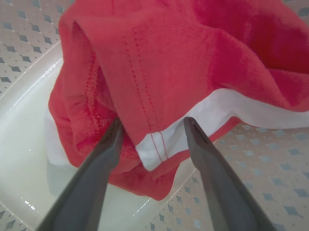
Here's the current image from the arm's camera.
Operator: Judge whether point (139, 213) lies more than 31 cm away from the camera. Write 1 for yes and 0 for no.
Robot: 0
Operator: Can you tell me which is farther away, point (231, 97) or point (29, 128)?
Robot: point (29, 128)
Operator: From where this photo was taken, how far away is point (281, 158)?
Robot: 9.8 cm
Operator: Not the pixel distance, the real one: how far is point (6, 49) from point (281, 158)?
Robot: 22.6 cm
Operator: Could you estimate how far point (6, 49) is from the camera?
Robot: 12.8 cm
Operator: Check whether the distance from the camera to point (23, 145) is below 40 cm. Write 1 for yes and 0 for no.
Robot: 1
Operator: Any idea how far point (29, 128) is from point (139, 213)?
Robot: 14.9 cm
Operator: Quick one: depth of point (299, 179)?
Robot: 8.3 cm
